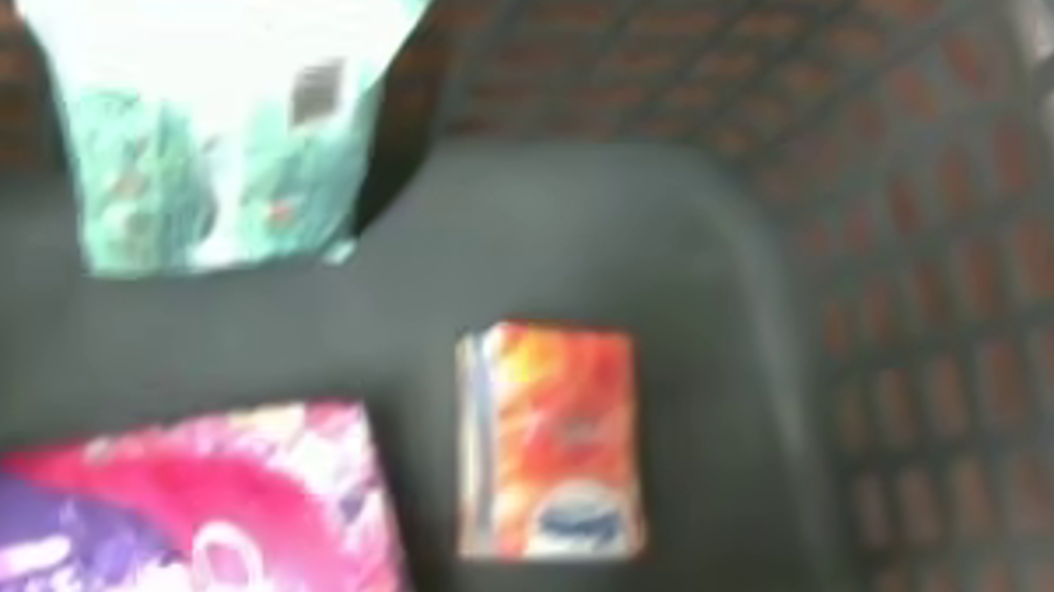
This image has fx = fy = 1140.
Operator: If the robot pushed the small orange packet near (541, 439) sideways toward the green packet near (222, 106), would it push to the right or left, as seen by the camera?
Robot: Left
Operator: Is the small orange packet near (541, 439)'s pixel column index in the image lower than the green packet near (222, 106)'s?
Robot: No
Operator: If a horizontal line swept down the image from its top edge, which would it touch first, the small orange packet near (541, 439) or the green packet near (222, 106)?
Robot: The green packet
